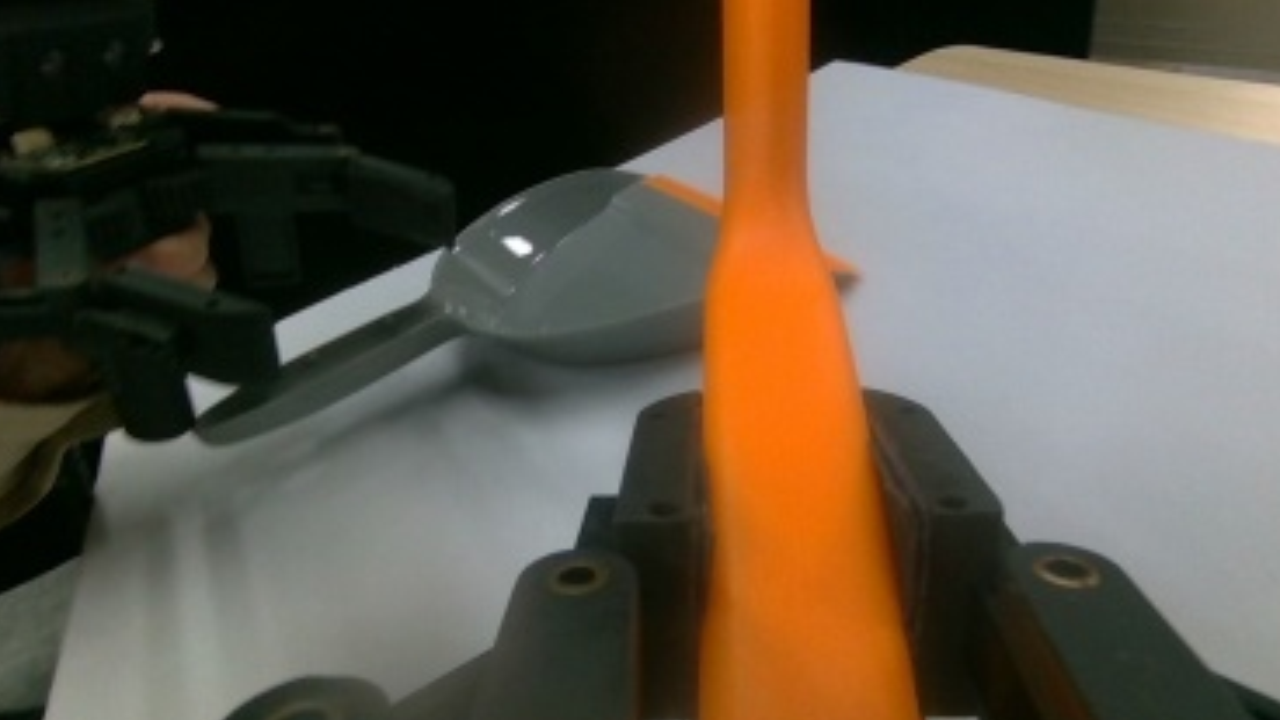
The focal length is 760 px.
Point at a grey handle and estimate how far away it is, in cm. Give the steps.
Location: (377, 349)
Edge pixels: (202, 437), (448, 314)
Apparent size = √((448 − 202)² + (437 − 314)²) = 275 px
Real size ≈ 10.5 cm
Depth = focal length × real size ÷ apparent size = 760 × 10.5 ÷ 275 = 29.0 cm
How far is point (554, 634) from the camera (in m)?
0.06
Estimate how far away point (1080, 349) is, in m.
0.25
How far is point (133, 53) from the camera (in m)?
0.23
